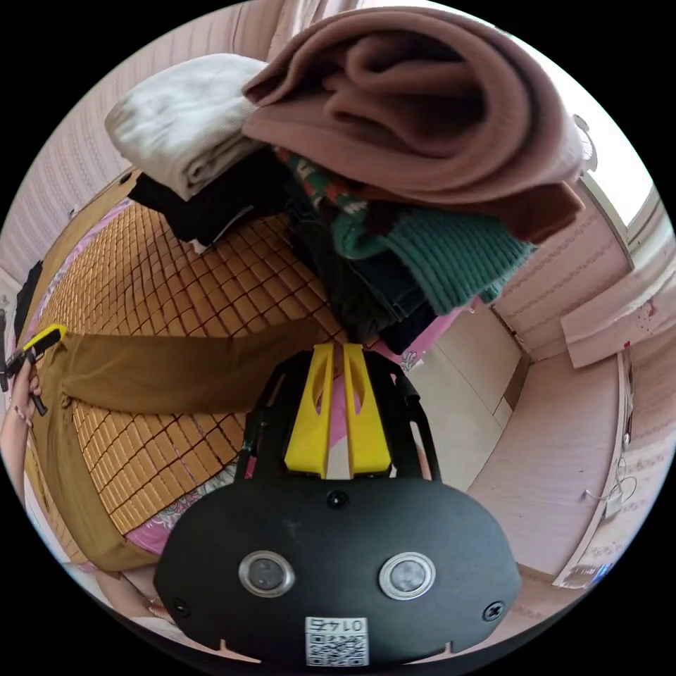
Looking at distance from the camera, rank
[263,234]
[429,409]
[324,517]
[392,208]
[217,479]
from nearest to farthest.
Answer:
[324,517] → [392,208] → [217,479] → [263,234] → [429,409]

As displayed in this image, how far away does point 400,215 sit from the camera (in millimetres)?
123

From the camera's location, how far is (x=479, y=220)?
12.4 centimetres

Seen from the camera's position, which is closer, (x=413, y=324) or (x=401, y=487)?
(x=401, y=487)

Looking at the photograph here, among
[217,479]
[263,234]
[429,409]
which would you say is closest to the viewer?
[217,479]

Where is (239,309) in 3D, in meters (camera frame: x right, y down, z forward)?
(-0.135, -0.044, 0.240)

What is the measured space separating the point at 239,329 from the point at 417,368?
2.575 feet

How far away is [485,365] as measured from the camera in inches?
34.44

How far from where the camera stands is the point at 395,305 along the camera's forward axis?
19.8 cm

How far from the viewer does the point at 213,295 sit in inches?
9.57

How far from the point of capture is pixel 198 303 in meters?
0.24

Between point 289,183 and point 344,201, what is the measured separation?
136mm

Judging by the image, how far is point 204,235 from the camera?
0.24m

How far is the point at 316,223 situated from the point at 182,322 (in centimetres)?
22.6

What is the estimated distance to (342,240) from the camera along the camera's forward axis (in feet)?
0.48

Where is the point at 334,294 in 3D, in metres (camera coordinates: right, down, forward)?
(-0.007, -0.056, 0.225)

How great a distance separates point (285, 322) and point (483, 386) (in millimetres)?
1038

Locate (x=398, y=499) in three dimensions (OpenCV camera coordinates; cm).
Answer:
(1.6, 4.2, 4.2)

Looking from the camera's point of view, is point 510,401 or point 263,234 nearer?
point 263,234

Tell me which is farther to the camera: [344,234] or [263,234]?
[263,234]

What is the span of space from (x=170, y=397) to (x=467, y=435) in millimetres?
1071

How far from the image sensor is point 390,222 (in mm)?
124
